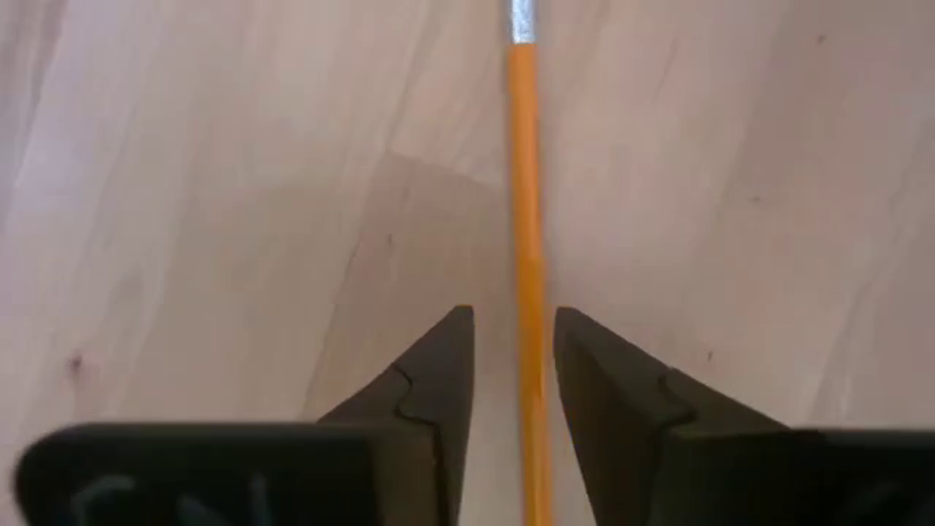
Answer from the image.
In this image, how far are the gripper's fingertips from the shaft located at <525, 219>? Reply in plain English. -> 0.04 m.
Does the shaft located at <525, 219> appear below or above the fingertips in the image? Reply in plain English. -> In the image, the shaft located at <525, 219> is above the fingertips.
